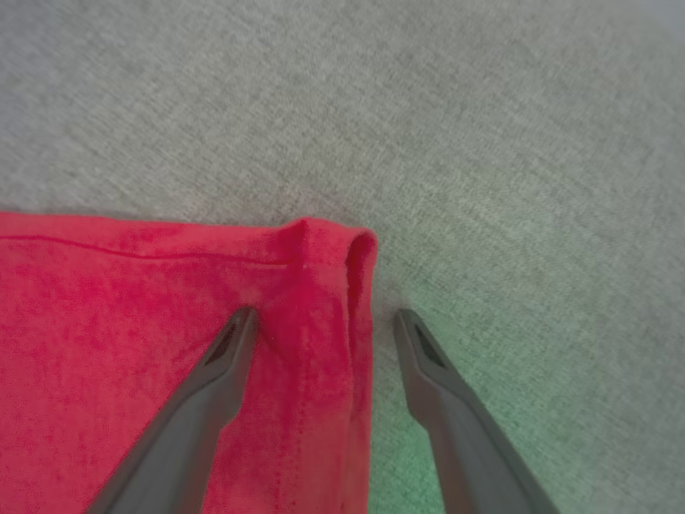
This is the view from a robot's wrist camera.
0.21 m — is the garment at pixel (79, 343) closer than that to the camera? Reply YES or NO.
YES
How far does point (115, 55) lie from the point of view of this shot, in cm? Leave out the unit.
10.5
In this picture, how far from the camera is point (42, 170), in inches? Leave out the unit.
4.0
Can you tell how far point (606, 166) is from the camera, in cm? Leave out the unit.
11.7
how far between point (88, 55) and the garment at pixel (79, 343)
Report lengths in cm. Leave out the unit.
8.9
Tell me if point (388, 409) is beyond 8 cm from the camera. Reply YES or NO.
YES
